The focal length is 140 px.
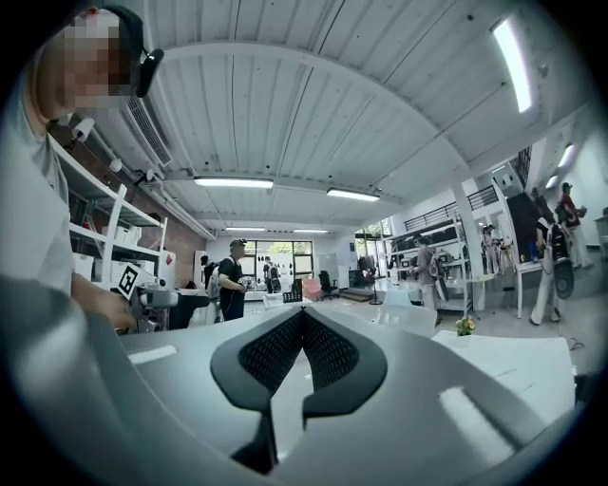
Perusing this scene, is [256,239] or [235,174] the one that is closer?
[235,174]

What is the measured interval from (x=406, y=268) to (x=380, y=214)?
199.5 centimetres

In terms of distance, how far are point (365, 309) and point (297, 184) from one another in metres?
3.535

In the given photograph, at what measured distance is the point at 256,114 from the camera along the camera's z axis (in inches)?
52.00

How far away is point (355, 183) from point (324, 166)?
91.5cm

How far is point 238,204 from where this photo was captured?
347.8cm

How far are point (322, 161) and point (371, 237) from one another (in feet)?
14.122

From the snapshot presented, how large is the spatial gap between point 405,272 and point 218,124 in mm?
5274

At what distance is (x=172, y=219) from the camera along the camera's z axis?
2.829 metres

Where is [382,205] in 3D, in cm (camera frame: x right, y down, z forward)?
(230.1, -93.1, 391.9)

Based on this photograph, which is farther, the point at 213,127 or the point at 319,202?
the point at 319,202

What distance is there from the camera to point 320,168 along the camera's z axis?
239.2 cm

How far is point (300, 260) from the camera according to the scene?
5502mm

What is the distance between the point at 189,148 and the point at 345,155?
2405 mm

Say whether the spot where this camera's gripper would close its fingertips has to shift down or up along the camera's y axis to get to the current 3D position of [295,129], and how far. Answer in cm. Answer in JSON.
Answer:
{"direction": "up", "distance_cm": 144.2}

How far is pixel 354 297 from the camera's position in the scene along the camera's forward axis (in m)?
4.610

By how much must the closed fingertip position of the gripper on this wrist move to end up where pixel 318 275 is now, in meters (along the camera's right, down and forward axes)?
(0.539, 1.482, 5.375)

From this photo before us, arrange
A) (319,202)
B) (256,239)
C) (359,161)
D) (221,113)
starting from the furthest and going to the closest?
(256,239) → (319,202) → (359,161) → (221,113)

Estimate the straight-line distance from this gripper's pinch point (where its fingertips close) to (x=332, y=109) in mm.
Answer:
1977

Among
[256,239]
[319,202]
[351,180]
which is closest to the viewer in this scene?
[351,180]

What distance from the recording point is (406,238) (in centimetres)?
324.7

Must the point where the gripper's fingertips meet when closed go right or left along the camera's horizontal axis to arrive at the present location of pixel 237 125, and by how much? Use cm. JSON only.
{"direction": "left", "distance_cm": 84.3}

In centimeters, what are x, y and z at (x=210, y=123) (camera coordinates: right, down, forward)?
(-117.4, -140.1, 130.2)

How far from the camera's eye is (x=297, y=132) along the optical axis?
5.399 feet

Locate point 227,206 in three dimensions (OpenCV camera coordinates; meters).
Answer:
(-2.068, -0.807, 3.503)

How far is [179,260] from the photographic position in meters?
3.065

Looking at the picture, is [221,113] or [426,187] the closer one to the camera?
[221,113]
